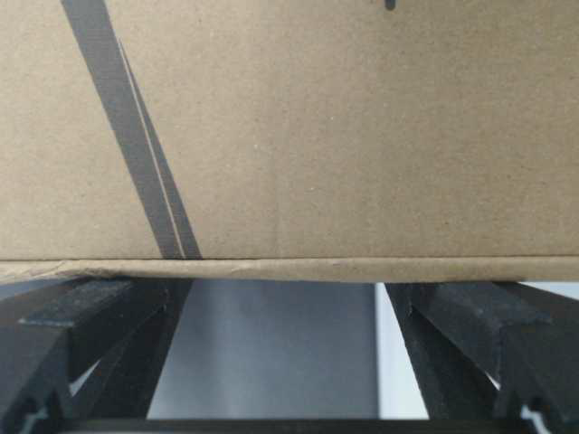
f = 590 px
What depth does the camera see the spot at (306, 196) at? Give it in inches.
The camera is 4.4 inches from the spot at (306, 196).
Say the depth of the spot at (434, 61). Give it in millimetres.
Roughly 102 millimetres.
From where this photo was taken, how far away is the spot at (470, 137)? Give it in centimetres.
Maybe 10.6 centimetres.
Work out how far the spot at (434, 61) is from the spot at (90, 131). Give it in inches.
roughly 2.5 inches
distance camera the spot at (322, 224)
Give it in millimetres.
Depth: 113 millimetres.
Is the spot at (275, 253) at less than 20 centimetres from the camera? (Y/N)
Y
